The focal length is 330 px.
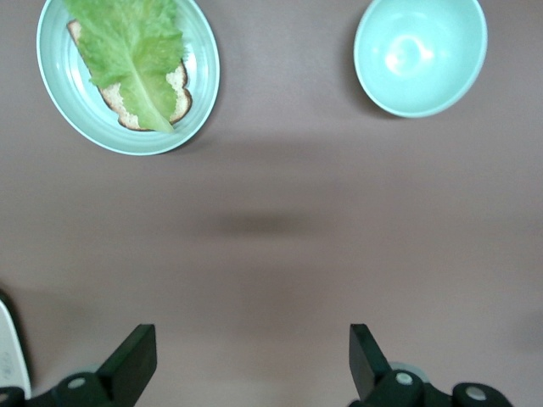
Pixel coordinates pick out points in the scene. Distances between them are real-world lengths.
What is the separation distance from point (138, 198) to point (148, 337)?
32.9 cm

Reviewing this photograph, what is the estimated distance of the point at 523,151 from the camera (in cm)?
42.6

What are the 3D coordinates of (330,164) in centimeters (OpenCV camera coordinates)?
(7.3, -5.6, 42.8)

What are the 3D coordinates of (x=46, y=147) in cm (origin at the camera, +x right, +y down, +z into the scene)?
(-29.0, -7.6, 41.4)

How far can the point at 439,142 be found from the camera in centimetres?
42.1

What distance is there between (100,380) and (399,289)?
457 mm

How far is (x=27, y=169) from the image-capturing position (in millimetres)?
423

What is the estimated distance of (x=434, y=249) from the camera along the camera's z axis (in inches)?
18.48

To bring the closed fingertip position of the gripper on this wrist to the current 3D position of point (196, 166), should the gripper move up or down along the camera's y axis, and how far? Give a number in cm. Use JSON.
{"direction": "up", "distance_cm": 11.5}

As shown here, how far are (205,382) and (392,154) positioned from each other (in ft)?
1.518

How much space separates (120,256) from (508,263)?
56.3 cm

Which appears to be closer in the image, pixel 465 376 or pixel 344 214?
pixel 344 214

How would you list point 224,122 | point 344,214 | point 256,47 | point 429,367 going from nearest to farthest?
point 256,47 → point 224,122 → point 344,214 → point 429,367

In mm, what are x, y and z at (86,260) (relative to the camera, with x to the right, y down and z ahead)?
(-267, 77, 466)

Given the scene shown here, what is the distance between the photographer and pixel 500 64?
0.392 metres

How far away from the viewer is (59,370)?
53.0 centimetres

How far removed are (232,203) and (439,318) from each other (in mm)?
366

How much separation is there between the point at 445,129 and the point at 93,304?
0.552 metres

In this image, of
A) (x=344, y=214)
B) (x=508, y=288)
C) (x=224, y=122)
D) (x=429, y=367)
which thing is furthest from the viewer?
(x=429, y=367)

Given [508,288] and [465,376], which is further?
[465,376]

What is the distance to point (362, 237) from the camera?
1.515 feet

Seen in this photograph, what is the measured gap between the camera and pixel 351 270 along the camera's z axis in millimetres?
478

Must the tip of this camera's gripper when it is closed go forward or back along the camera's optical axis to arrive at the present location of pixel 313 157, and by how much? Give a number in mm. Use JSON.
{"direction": "forward", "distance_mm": 260}

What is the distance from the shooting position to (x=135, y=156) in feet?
1.380

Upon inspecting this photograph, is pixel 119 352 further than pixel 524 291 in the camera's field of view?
No

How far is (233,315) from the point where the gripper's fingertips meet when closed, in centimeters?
35.4

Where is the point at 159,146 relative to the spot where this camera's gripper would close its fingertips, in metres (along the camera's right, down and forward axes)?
(-0.131, -0.137, 0.238)
